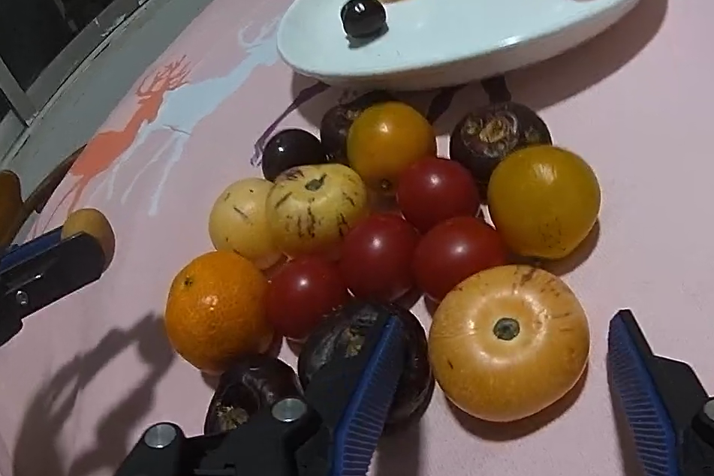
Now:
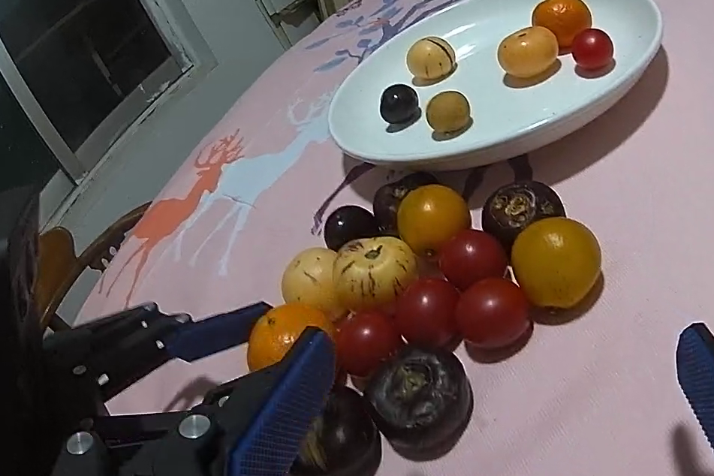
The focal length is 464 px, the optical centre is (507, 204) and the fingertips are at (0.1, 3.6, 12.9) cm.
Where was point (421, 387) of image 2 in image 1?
[361, 350]
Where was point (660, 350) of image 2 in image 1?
[669, 316]
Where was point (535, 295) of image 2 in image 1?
[517, 241]
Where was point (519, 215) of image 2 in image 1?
[498, 143]
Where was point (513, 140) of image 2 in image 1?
[489, 54]
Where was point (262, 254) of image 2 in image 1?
[195, 190]
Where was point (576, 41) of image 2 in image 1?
out of view
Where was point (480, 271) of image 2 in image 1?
[447, 208]
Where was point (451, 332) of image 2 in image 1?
[408, 284]
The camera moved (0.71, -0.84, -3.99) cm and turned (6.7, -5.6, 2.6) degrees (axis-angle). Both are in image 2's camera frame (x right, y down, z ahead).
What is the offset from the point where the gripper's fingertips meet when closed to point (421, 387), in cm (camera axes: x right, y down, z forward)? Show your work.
Same point in image 1: (361, 350)
Lens distortion: too large to triangulate
Depth by eye: about 16.4 cm
Right of the camera: about -3.3 cm
Down from the camera: about 7.0 cm
Offset = (right, down, depth) - fingertips = (-3.3, 7.0, 16.4) - (0.1, 3.6, 12.9) = (-3.4, 3.4, 3.5) cm
Would closing now pinch that exact spot? no
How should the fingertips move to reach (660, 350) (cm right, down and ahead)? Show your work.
Same point in image 1: (669, 316)
Lens distortion: significant, but it mostly cancels in the depth
Corrected for the turn = (669, 316) rotated by (-6.7, 5.6, -2.6) degrees = (736, 372)
Shift in x = 736 - 660 = 76 px
Pixels from centre = 736 - 507 = 229 px
Depth = (focal length * move right - pixels from centre * move ahead) / shift = (464 * 0.71 - 229 * (-3.99)) / 76 = (329.44 - (-913.71)) / 76 = 1243.15 / 76 = 16.4 cm
Right of the camera: about 5.8 cm
Down from the camera: about 5.5 cm
Offset = (right, down, depth) - fingertips = (5.8, 5.5, 16.4) - (0.1, 3.6, 12.9) = (5.7, 1.9, 3.5) cm
Would closing now pinch that exact spot? no
